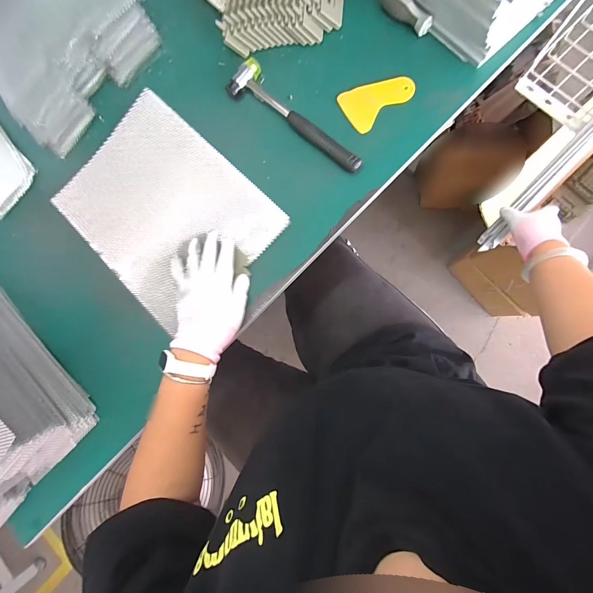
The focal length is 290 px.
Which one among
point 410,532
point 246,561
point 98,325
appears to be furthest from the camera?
point 98,325

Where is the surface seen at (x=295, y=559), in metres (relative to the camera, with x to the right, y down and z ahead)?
(-0.001, 0.198, 0.221)

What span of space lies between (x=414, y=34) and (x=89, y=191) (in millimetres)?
554

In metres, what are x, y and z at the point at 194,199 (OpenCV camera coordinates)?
(-0.160, -0.154, 0.463)

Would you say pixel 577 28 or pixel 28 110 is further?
pixel 577 28

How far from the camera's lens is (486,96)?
0.90 m

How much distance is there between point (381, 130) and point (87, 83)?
47.0cm

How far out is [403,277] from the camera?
112.0 cm

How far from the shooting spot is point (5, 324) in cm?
46.8

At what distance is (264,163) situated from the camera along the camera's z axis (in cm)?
45.0

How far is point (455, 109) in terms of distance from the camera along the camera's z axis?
41.2 cm

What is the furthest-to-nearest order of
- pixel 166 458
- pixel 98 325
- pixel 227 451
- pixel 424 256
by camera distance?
pixel 424 256, pixel 98 325, pixel 227 451, pixel 166 458

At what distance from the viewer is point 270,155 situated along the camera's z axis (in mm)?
450

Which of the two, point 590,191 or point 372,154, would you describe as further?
point 590,191

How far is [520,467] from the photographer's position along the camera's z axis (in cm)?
17.9

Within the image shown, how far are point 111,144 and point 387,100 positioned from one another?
441mm

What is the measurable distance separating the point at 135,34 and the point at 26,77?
17.2 cm

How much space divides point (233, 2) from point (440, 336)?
0.63 m

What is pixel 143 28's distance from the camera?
0.46 meters

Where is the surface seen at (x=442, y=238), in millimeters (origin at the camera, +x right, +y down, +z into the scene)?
(540, -215, 1088)

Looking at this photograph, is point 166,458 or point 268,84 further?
point 268,84

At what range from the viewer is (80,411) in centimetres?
44.8

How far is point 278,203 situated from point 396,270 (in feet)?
2.64
